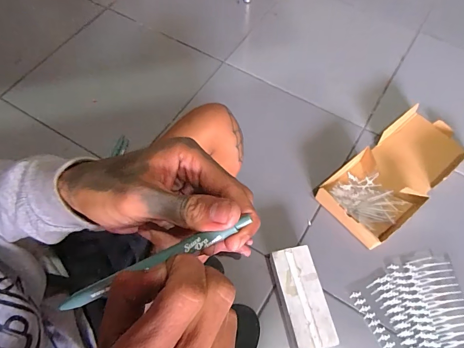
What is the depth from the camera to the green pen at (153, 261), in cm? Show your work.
Edge pixels: (58, 308), (251, 217)
Physical size across the view ≈ 13.6 cm
Size in the image = √((251 - 58)² + (308 - 217)²) = 213 px
Focal length ≈ 330 px
Depth = focal length · physical size / size in the image = 330 · 13.6 / 213 = 21.1 cm
